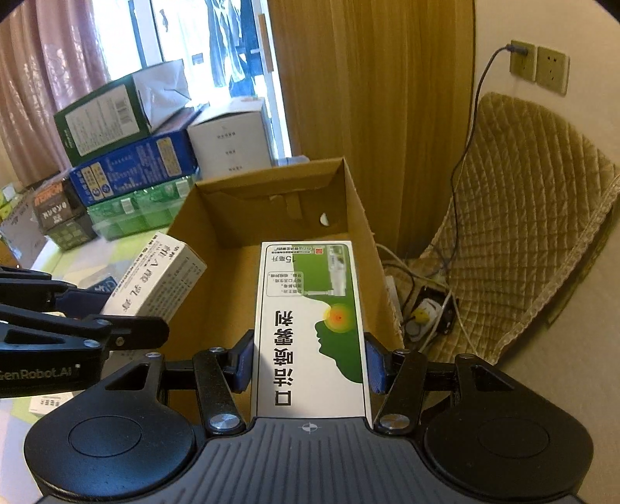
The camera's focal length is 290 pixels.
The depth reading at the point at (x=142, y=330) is 128 millimeters.
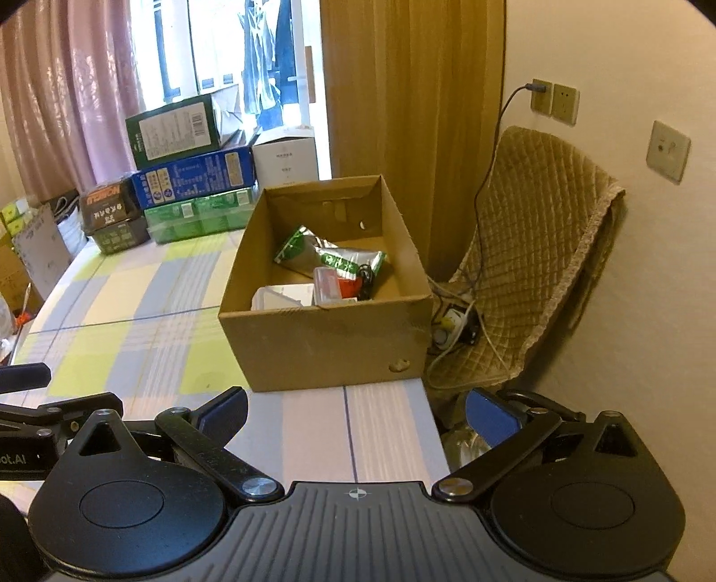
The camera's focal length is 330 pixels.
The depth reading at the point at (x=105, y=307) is 512 millimeters.
